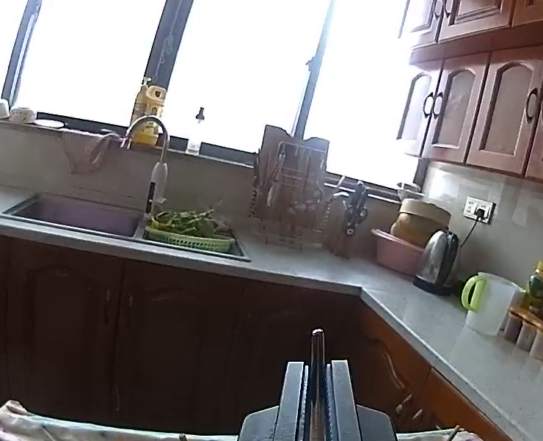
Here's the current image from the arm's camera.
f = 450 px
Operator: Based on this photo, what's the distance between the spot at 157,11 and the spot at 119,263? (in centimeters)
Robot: approx. 118.4 cm
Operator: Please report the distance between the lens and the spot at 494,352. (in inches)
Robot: approx. 40.1 in
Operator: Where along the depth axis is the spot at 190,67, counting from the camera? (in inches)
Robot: approx. 73.1 in
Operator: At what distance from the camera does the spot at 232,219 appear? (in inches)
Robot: approx. 70.1 in
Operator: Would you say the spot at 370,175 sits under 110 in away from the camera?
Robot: yep
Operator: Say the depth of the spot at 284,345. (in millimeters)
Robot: approx. 1357 mm
